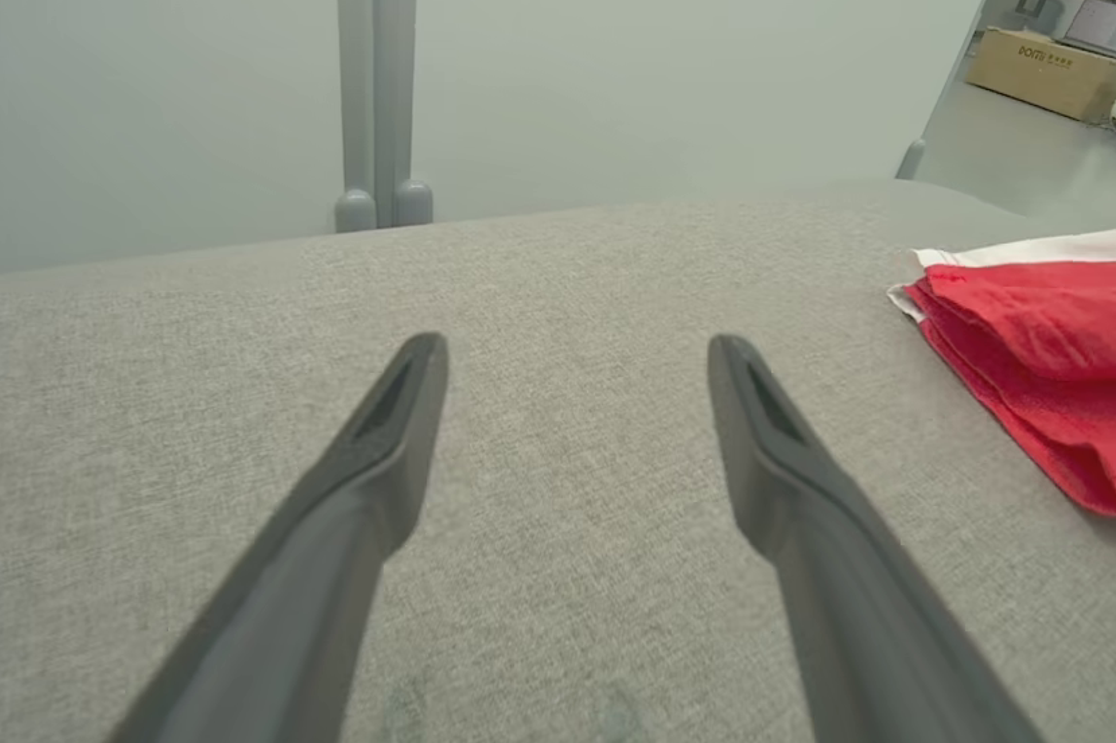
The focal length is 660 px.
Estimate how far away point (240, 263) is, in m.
0.265
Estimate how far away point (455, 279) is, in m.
0.279
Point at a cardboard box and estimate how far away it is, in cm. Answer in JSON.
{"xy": [1068, 80], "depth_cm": 262.4}
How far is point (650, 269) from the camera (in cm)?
31.9
